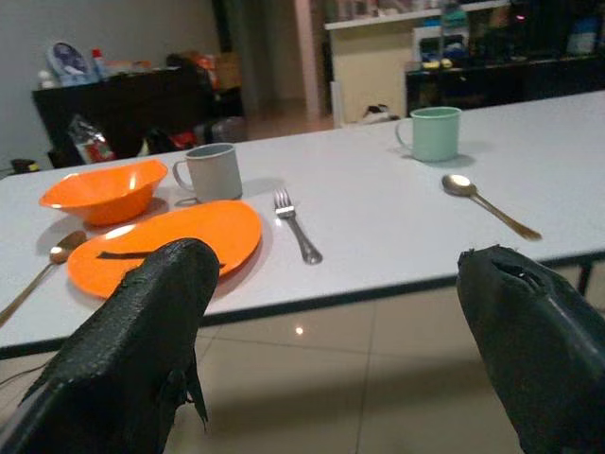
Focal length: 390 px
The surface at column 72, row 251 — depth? Somewhere near 48 centimetres.
